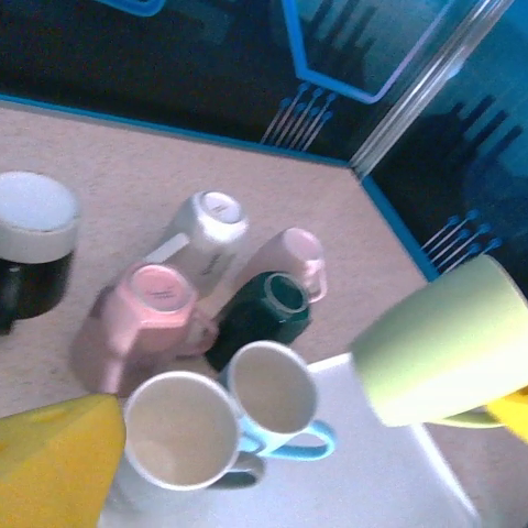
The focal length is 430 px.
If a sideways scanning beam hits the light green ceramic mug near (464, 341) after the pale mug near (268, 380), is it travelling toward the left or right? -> right
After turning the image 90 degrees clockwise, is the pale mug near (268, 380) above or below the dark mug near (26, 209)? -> below
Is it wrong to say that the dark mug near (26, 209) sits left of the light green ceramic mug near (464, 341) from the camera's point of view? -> no
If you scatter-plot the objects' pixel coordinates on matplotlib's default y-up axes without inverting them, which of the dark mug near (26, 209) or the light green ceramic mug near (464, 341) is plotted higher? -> the light green ceramic mug
